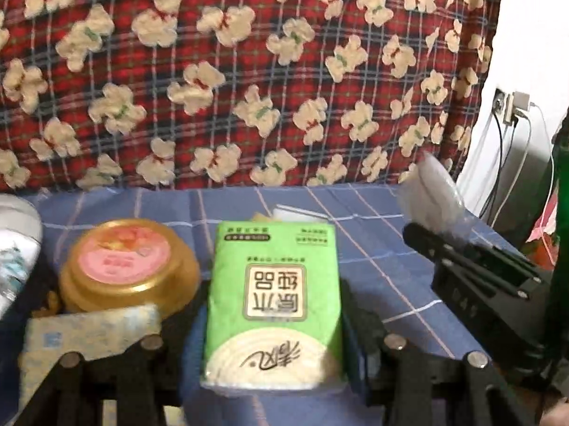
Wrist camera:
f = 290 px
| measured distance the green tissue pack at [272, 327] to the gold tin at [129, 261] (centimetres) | 14.9 |
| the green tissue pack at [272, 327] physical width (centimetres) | 4.7 |
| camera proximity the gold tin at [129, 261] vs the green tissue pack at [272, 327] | green tissue pack |
